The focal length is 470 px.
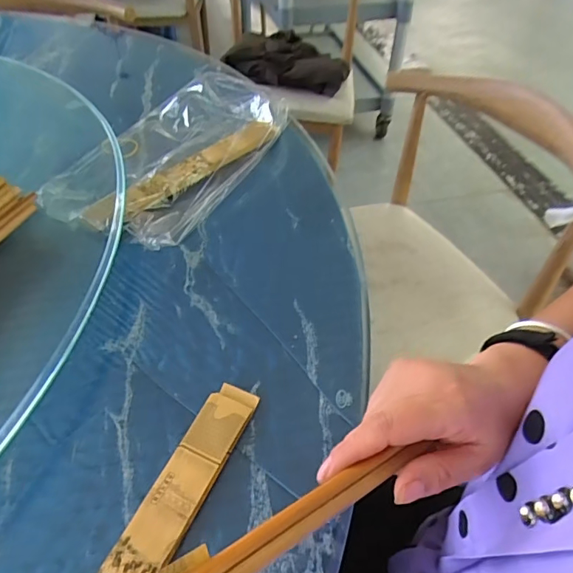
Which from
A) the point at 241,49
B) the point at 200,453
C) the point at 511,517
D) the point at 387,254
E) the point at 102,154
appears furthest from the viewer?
the point at 241,49

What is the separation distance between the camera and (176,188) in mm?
507

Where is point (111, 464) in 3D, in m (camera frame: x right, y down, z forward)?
(-0.119, 0.121, 0.317)

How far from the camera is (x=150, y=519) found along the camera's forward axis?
28.4 cm

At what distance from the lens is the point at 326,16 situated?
6.500 feet

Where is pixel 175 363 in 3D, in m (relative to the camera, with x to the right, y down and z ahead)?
(-0.089, 0.061, 0.372)

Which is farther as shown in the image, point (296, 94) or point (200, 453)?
point (296, 94)

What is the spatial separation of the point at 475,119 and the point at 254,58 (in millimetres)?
1055

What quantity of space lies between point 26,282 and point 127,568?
272 mm

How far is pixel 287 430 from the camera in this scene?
13.10 inches

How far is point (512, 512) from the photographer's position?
0.247 m

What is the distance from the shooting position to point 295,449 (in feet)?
1.061

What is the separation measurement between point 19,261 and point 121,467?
0.241 m

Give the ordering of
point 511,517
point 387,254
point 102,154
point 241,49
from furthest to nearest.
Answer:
1. point 241,49
2. point 387,254
3. point 102,154
4. point 511,517

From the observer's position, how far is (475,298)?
2.731 ft

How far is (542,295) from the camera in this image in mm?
753

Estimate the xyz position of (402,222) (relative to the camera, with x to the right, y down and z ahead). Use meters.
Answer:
(0.247, -0.135, 0.992)

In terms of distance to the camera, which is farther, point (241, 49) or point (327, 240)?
point (241, 49)

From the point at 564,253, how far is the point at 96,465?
2.280ft

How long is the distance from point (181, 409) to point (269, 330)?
0.096 meters

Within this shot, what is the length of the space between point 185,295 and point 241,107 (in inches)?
11.71

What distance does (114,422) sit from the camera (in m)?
0.337
